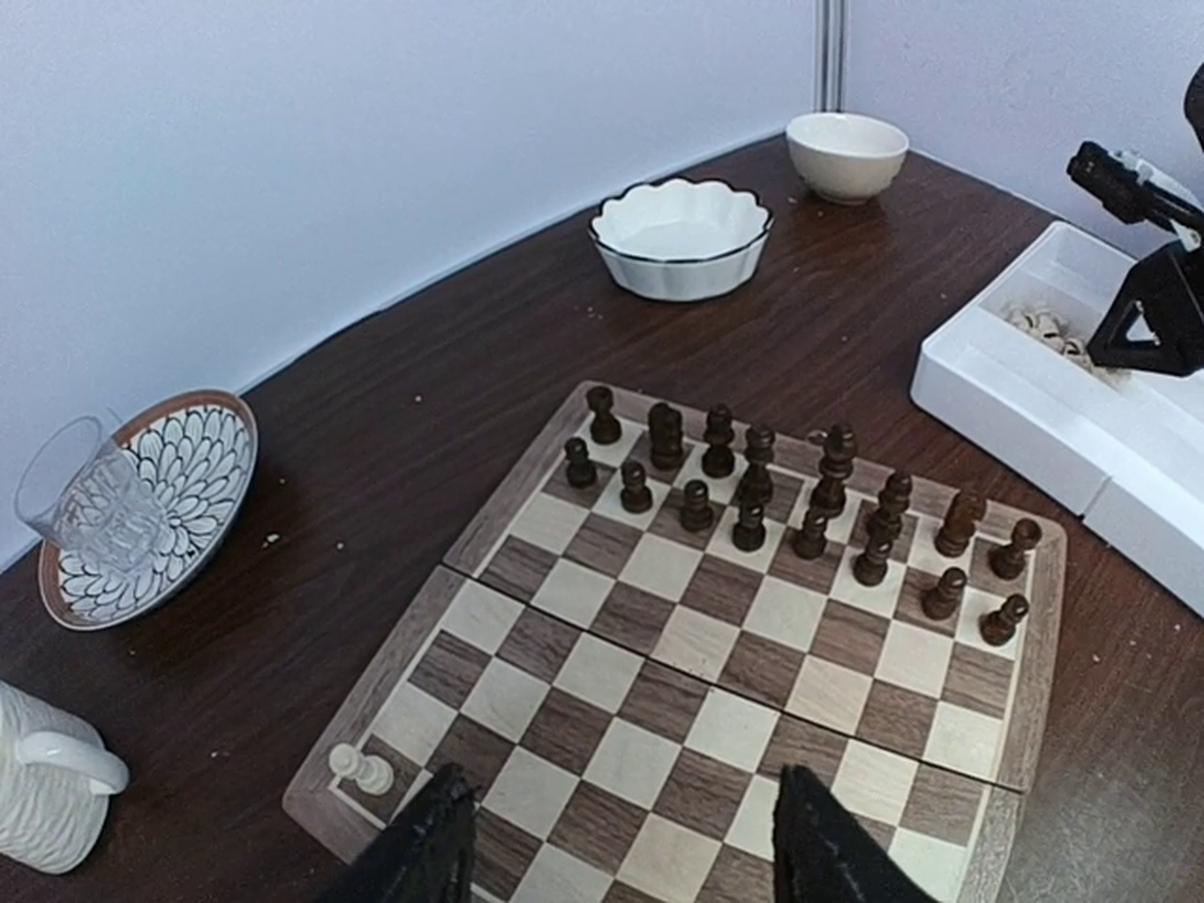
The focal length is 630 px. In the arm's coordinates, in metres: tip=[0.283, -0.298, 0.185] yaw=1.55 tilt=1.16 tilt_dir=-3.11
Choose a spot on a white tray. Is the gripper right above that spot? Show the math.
White tray: at (1114, 450)
Spot straight below the gripper: (672, 877)
Error right in the picture ≈ 0.294 m
Error up in the picture ≈ 0.203 m
Picture right, in the arm's axes = (cos(yaw), sin(yaw)) = (cos(1.55), sin(1.55)) = (0.021, 1.000)
Picture up, in the arm's axes = (-sin(yaw), cos(yaw)) = (-1.000, 0.021)
Move = error right × picture right + error up × picture up = 0.294 × (0.021, 1.000) + 0.203 × (-1.000, 0.021) = (-0.197, 0.298) m
Goal = tip + move = (0.283, -0.298) + (-0.197, 0.298) = (0.086, 0.000) m
Distance to move = √((-0.197)² + 0.298²) = 0.357 m
Lined up (within 0.02 m)? 0.357 ≥ 0.02, so no
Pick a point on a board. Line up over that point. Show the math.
Board: at (587, 638)
Spot straight below the gripper: (672, 877)
Error right in the picture ≈ -0.034 m
Error up in the picture ≈ 0.103 m
Picture right, in the arm's axes = (cos(yaw), sin(yaw)) = (cos(1.55), sin(1.55)) = (0.021, 1.000)
Picture up, in the arm's axes = (-sin(yaw), cos(yaw)) = (-1.000, 0.021)
Move = error right × picture right + error up × picture up = -0.034 × (0.021, 1.000) + 0.103 × (-1.000, 0.021) = (-0.104, -0.032) m
Goal = tip + move = (0.283, -0.298) + (-0.104, -0.032) = (0.179, -0.330) m
Distance to move = √((-0.104)² + (-0.032)²) = 0.109 m
Lined up already (within 0.02 m)? 0.109 ≥ 0.02, so no
